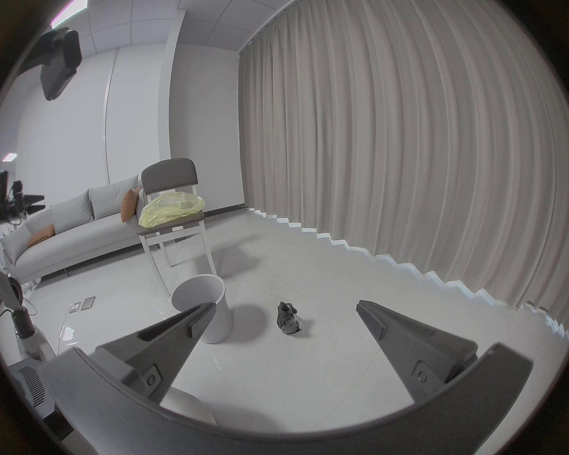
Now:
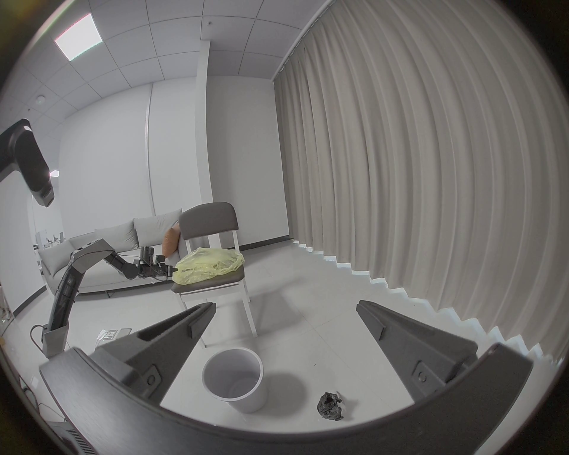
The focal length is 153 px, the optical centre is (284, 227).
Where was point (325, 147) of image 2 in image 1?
[281, 118]
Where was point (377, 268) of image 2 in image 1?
[322, 224]
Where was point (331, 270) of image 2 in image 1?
[283, 229]
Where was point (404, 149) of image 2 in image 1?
[347, 122]
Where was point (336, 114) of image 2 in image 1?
[294, 90]
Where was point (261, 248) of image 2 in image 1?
[217, 216]
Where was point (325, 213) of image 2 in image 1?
[278, 179]
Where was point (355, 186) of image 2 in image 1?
[304, 153]
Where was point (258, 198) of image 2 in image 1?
[214, 166]
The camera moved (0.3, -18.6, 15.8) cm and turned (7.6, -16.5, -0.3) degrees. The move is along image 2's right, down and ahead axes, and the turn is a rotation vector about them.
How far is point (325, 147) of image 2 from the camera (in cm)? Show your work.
In image 1: (281, 118)
Lens distortion: too large to triangulate
Estimated depth ≈ 148.2 cm
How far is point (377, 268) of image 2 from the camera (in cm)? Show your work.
In image 1: (322, 224)
Lens distortion: too large to triangulate
Estimated depth ≈ 113.7 cm
